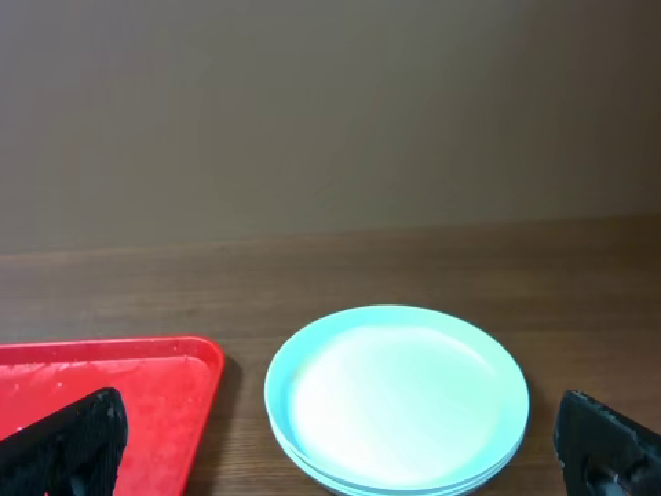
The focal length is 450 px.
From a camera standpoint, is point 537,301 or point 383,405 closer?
point 383,405

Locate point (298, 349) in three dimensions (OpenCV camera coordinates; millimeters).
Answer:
(-26, 82, 365)

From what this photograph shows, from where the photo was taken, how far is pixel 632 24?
50.9 cm

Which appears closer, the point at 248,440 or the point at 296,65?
the point at 248,440

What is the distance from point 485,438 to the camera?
294 millimetres

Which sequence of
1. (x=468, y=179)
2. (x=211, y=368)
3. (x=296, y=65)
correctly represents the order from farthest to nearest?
(x=468, y=179)
(x=296, y=65)
(x=211, y=368)

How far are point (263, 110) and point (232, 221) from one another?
159mm

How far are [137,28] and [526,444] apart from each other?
22.40 inches

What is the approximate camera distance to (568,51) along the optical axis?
52.3cm

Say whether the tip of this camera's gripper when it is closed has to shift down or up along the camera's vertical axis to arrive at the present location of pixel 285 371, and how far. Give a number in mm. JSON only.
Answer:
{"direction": "down", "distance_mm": 61}

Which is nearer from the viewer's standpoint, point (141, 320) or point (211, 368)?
point (211, 368)

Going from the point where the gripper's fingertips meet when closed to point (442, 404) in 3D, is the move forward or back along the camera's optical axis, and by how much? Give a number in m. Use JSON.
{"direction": "forward", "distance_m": 0.231}

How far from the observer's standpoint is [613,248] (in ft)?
1.75

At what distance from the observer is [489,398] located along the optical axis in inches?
12.79

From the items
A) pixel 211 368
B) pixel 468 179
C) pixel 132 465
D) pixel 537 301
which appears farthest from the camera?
pixel 468 179

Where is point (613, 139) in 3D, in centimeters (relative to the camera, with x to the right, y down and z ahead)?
(36.9, -14.1, 57.0)

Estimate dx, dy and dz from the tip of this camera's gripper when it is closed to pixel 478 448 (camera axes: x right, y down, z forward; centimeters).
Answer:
(9.5, 9.6, 19.3)

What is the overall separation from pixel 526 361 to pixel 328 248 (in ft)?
0.96

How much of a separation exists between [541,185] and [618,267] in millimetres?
155

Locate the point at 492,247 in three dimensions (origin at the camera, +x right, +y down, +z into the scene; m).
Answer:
(0.205, -0.001, 0.561)

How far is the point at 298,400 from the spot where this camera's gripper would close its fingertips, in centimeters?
25.2

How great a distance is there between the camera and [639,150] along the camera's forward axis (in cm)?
57.6

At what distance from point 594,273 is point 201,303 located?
1.417ft

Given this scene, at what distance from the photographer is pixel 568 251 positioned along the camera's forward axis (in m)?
0.54

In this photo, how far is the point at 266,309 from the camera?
0.47 m

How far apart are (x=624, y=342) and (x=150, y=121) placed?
0.57m

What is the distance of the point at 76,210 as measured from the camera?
62.1 centimetres
